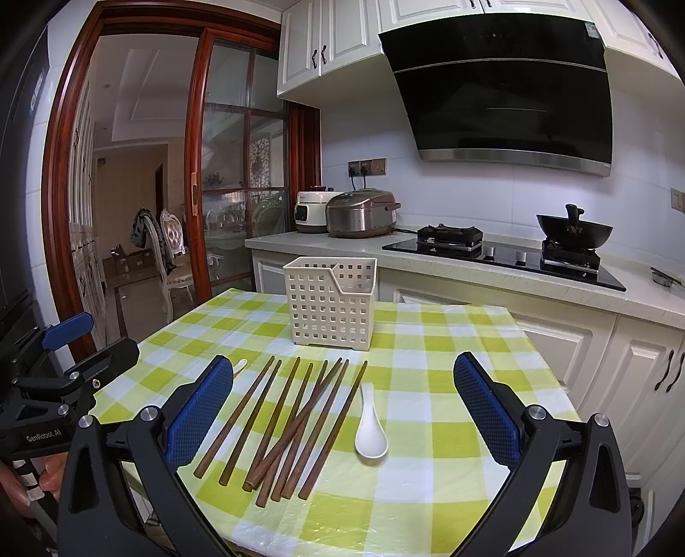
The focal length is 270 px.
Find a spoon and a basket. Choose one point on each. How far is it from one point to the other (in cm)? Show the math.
Spoon: pixel (369, 439), depth ~ 25.1 cm
Basket: pixel (332, 292), depth ~ 42.5 cm
Gap across the image ~ 16.2 cm
Depth gap = 42.5 - 25.1 = 17.4 cm
Distance = sqrt(gap across the image**2 + depth gap**2) = sqrt(16.2**2 + 17.4**2) = 23.8 cm
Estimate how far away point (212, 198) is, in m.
1.228
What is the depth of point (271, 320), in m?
0.576
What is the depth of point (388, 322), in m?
0.554
